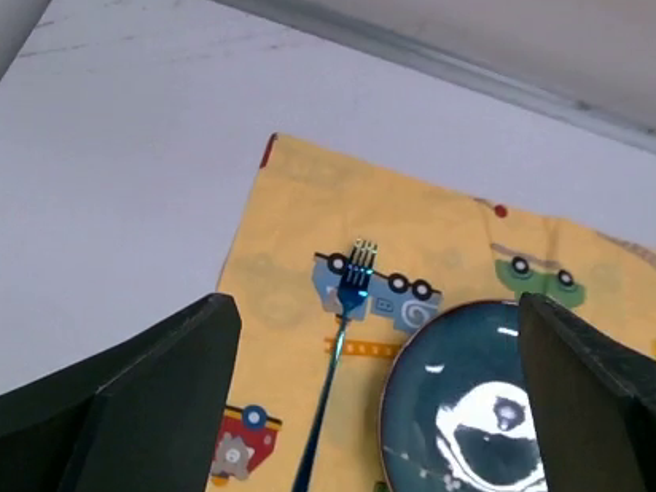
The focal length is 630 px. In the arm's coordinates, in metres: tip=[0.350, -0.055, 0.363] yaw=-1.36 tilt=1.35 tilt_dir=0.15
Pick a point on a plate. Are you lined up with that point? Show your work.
Plate: pixel (462, 462)
Going straight down, the gripper lands at: (276, 461)
Gap right in the image ≈ 0.142 m
Gap up in the image ≈ 0.001 m
Image right, in the arm's axes = (cos(yaw), sin(yaw)) = (cos(-1.36), sin(-1.36)) = (0.209, -0.978)
Image up, in the arm's axes = (-sin(yaw), cos(yaw)) = (0.978, 0.209)
Move = gap right × image right + gap up × image up = 0.142 × (0.209, -0.978) + 0.001 × (0.978, 0.209) = (0.031, -0.139) m
Goal = tip + move = (0.350, -0.055) + (0.031, -0.139) = (0.381, -0.194) m
Length of the move = √(0.031² + (-0.139)²) = 0.142 m
Lined up (within 0.02 m)? 0.142 ≥ 0.02, so no
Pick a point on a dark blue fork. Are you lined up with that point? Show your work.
Dark blue fork: pixel (352, 292)
Going straight down, the gripper lands at: (276, 461)
Gap right in the image ≈ 0.053 m
Gap up in the image ≈ 0.135 m
Image right, in the arm's axes = (cos(yaw), sin(yaw)) = (cos(-1.36), sin(-1.36)) = (0.209, -0.978)
Image up, in the arm's axes = (-sin(yaw), cos(yaw)) = (0.978, 0.209)
Move = gap right × image right + gap up × image up = 0.053 × (0.209, -0.978) + 0.135 × (0.978, 0.209) = (0.143, -0.024) m
Goal = tip + move = (0.350, -0.055) + (0.143, -0.024) = (0.493, -0.079) m
Length of the move = √(0.143² + (-0.024)²) = 0.145 m
Lined up (within 0.02 m)? 0.145 ≥ 0.02, so no
